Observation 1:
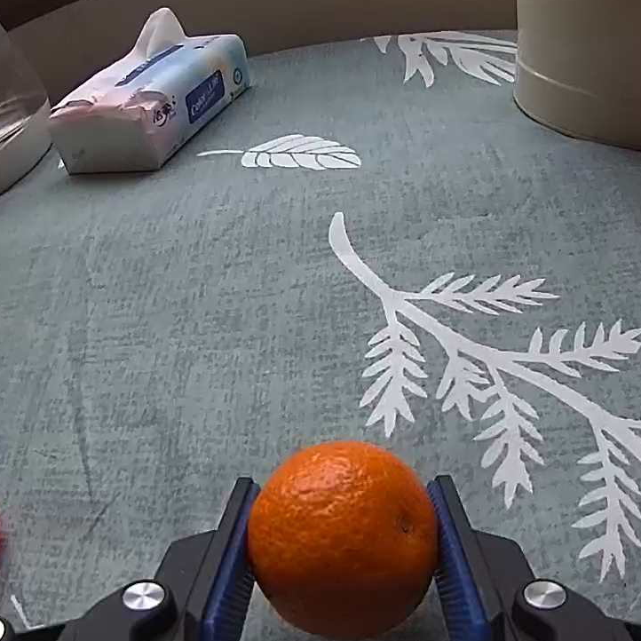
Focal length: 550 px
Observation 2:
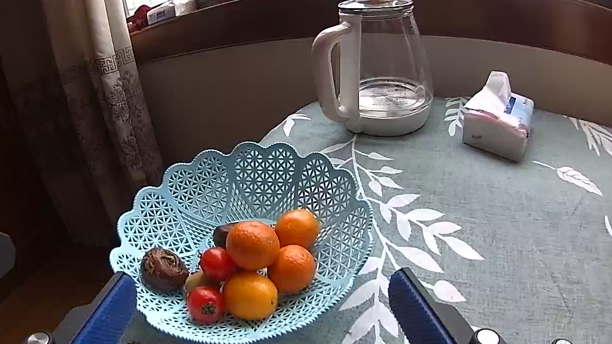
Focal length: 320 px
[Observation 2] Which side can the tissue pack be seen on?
Right
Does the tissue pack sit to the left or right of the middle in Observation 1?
Left
